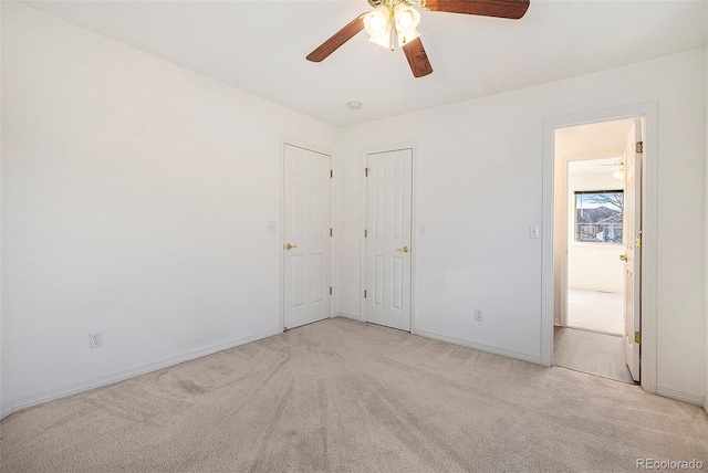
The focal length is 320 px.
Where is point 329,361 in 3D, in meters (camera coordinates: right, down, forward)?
(-0.22, 1.09, 2.81)

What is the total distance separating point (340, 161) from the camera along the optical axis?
4.27 metres

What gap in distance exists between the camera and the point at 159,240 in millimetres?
2604

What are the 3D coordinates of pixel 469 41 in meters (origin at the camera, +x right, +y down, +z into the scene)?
(0.79, -1.34, 2.22)

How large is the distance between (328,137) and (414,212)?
149 centimetres

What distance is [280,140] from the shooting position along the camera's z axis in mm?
3520

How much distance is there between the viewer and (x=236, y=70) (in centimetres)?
272

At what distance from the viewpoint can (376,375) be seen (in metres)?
2.56

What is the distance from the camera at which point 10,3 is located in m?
1.94

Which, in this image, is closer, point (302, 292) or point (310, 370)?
point (310, 370)

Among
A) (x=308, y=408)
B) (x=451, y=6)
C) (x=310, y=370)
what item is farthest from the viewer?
(x=310, y=370)

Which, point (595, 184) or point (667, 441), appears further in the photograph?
point (595, 184)

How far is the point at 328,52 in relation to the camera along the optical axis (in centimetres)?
195

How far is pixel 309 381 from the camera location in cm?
243

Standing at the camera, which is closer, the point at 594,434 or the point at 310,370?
the point at 594,434

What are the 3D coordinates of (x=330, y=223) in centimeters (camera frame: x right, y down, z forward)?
(-31, -16, 418)

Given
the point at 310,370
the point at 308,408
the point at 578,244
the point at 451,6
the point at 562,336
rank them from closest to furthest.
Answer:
the point at 451,6 → the point at 308,408 → the point at 310,370 → the point at 562,336 → the point at 578,244

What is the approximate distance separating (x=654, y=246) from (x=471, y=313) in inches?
59.4

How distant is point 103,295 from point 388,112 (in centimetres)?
313

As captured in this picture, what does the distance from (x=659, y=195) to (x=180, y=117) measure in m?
3.77

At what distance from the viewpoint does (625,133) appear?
11.6 ft

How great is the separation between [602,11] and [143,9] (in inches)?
109

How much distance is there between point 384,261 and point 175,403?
2.49 m
